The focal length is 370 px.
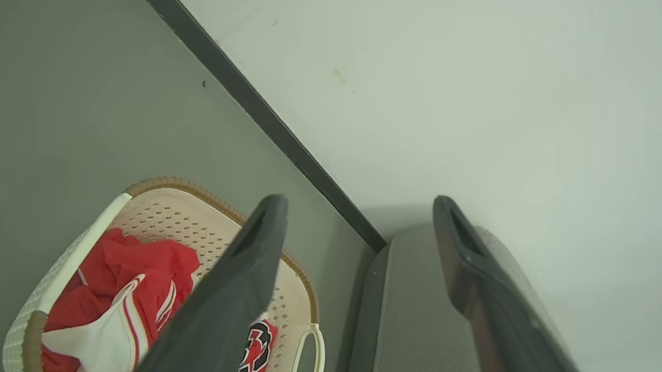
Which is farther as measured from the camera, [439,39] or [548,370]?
[439,39]

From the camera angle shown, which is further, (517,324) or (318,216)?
(318,216)

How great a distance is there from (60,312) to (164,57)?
42.3 centimetres

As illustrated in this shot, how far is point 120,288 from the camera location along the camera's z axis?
37.9 cm

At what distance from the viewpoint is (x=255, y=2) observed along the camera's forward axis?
1.917ft

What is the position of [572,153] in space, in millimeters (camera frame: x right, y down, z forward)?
(431, -59, 617)

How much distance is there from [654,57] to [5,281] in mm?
841

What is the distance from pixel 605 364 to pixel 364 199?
0.97 metres

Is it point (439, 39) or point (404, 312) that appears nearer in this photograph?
point (439, 39)

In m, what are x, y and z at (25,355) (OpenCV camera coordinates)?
(-0.202, 0.113, 0.244)

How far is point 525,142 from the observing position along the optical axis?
63.0cm

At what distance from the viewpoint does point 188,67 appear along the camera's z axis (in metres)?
0.65

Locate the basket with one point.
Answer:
(174, 187)

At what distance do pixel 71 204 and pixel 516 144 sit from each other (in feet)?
2.21

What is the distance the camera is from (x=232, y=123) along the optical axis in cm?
68.7

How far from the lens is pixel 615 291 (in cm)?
81.3

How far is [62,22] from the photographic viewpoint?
1.623ft

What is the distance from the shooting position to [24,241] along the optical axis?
38.9 cm
